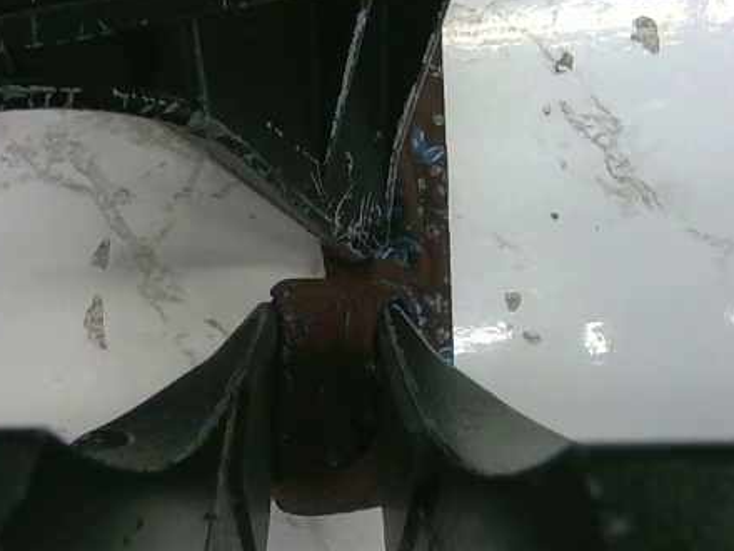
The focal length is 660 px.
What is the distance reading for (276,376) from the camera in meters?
0.128

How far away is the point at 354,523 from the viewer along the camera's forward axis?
0.199m

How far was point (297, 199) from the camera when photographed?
144mm

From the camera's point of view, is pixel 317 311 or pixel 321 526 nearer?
pixel 317 311

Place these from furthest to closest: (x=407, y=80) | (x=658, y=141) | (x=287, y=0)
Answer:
(x=658, y=141), (x=407, y=80), (x=287, y=0)

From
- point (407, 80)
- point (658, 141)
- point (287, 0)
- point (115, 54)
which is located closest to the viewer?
point (115, 54)

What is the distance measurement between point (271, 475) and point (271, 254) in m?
0.081

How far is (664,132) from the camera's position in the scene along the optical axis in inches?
7.49

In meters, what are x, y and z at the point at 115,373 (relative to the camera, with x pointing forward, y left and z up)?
(0.198, 0.077, -0.030)

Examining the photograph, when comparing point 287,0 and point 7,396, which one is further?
point 7,396

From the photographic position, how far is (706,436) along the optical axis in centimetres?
19.5

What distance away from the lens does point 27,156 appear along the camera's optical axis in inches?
7.65

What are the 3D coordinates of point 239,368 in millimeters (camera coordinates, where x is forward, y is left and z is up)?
(102, 20, -14)

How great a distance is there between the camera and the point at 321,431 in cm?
13.1

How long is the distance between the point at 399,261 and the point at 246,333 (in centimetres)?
6.8

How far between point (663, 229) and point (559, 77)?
0.053m

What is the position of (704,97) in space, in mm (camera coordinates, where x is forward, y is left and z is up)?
(189, -97, 51)

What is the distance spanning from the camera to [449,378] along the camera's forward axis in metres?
0.100

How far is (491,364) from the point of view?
19.5cm

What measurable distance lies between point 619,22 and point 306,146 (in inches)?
4.28

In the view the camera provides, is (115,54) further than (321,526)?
No

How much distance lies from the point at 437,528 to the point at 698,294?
156 millimetres
